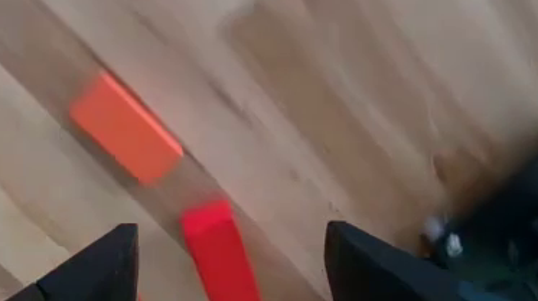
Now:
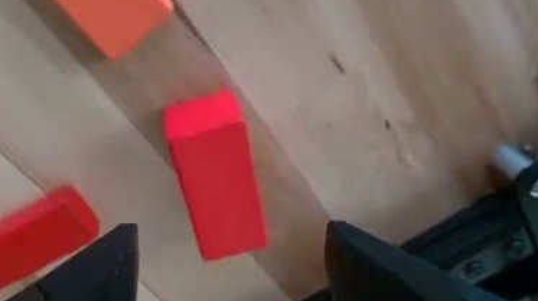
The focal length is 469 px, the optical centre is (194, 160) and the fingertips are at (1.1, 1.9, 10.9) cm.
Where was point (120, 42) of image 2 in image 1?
[152, 176]
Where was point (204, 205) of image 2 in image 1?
[213, 277]
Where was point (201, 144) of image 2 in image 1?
[207, 236]
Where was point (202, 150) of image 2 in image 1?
[209, 240]
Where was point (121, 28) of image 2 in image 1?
[152, 167]
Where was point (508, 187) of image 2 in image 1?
[434, 250]
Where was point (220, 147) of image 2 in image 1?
[221, 237]
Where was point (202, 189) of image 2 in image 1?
[211, 266]
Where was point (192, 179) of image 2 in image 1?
[204, 262]
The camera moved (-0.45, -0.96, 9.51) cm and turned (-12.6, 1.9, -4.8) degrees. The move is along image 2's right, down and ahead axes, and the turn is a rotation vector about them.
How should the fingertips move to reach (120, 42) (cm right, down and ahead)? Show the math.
Same point in image 1: (152, 176)
Lens distortion: small
With the camera's turn undone = (152, 176) rotated by (12.6, -1.9, 4.8) degrees = (139, 67)
Shift in y = 67 - 42 = 25 px
Pixels from centre = 67 - 160 = -93 px
Depth = (focal length × move down - pixels from centre × move ahead) / shift = (469 × (-0.96) - (-93) × 9.51) / 25 = (-450.24 - (-884.43)) / 25 = 434.19 / 25 = 17.4 cm
Right of the camera = (x - centre x) × depth / focal length = (120 - 194) × 17.4 / 469 = -2.7 cm
Down from the camera = (y - centre y) × depth / focal length = (42 - 160) × 17.4 / 469 = -4.4 cm
From the fingertips = (right, down, depth) - fingertips = (-2.7, -4.4, 17.4) - (1.1, 1.9, 10.9) = (-3.8, -6.3, 6.5) cm
If I closed now, would that point be between the fingertips? no
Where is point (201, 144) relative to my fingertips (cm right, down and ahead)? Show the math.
Same point in image 1: (207, 236)
Lens distortion: small, but the shift is too small to rely on once the turn is undone
Depth by eye ≈ 17.1 cm
Right of the camera = (x - centre x) × depth / focal length = (201 - 194) × 17.1 / 469 = 0.3 cm
Down from the camera = (y - centre y) × depth / focal length = (144 - 160) × 17.1 / 469 = -0.6 cm
From the fingertips = (right, down, depth) - fingertips = (0.3, -0.6, 17.1) - (1.1, 1.9, 10.9) = (-0.8, -2.5, 6.2) cm
If I closed now, would that point be between the fingertips? no
